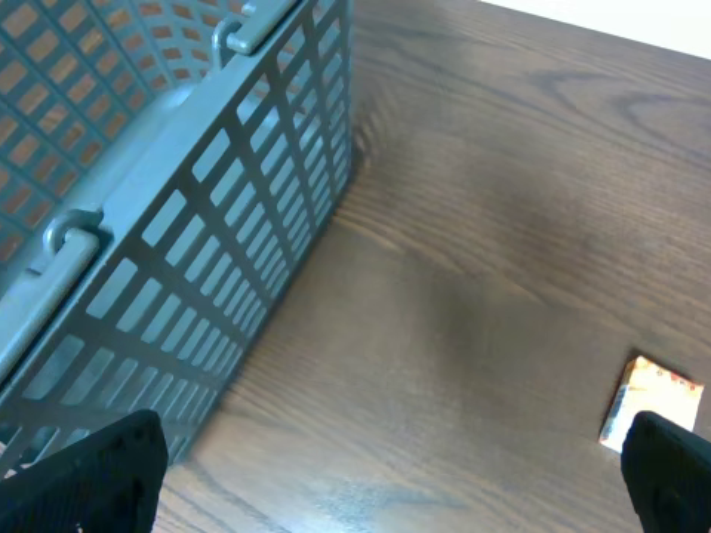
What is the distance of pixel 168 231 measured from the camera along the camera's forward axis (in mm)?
218

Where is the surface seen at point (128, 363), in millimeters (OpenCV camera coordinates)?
(-107, 46, 235)

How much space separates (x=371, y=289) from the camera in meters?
0.439

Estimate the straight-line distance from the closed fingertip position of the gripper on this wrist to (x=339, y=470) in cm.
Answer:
31.5

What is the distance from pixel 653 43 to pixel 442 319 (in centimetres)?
41.0

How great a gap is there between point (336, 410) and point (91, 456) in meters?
0.333

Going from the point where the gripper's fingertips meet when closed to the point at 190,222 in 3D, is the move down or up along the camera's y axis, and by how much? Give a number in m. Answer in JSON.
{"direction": "up", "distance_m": 0.054}

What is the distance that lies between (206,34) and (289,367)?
309 millimetres

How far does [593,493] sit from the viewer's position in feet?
1.161

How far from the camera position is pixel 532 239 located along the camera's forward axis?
0.441 m

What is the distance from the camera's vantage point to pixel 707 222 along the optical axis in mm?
428

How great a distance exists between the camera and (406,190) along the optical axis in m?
0.476

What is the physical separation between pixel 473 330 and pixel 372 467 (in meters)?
0.140

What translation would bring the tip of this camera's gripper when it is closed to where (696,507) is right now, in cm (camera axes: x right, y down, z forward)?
(4.7, 0.3, -2.5)

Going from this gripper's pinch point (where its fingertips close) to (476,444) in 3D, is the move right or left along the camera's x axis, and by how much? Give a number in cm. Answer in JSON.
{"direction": "right", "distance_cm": 9.1}

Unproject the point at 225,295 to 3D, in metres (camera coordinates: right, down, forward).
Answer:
(-0.079, 0.018, 0.301)

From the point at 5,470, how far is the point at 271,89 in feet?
0.641

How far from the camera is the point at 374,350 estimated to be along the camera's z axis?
0.417m

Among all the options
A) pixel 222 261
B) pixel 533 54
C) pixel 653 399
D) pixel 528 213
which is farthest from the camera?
pixel 533 54

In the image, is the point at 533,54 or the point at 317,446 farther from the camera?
the point at 533,54

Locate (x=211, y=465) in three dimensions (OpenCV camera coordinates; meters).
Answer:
(-0.116, 0.160, 0.395)

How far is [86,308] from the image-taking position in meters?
0.189

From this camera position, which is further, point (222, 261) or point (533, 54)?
point (533, 54)

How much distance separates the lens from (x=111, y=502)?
0.087 metres

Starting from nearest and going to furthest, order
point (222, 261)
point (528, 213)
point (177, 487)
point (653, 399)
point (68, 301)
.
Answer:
point (68, 301)
point (222, 261)
point (653, 399)
point (177, 487)
point (528, 213)
